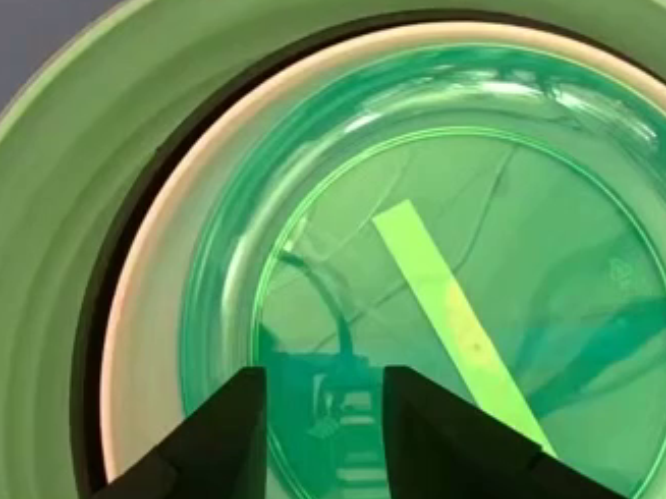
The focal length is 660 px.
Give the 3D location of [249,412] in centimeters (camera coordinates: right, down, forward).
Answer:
(-1.1, 2.1, 8.4)

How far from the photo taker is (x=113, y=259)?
0.512 feet

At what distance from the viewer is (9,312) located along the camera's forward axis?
6.36 inches

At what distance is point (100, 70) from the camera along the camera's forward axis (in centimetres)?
16.4

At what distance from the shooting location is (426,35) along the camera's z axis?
0.576ft

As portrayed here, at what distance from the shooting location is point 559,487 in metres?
0.068

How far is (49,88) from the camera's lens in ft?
0.515

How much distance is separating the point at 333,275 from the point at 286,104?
1.79 inches

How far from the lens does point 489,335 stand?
184 millimetres

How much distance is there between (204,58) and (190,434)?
0.413ft

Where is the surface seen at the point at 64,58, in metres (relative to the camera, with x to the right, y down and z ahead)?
(-0.066, -0.047, 0.157)

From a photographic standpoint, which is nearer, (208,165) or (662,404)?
(208,165)

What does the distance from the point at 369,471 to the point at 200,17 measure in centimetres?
12.6

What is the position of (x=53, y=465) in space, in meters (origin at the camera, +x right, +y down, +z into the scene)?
(-0.074, 0.057, 0.164)

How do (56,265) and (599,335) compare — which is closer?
(56,265)

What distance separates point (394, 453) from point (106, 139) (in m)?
0.118

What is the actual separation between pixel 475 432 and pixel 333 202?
0.331 feet

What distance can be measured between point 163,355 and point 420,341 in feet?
0.222

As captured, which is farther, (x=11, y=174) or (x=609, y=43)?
(x=609, y=43)

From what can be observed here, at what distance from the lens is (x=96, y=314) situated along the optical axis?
0.508 feet

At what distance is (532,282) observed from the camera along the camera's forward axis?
18.9 centimetres
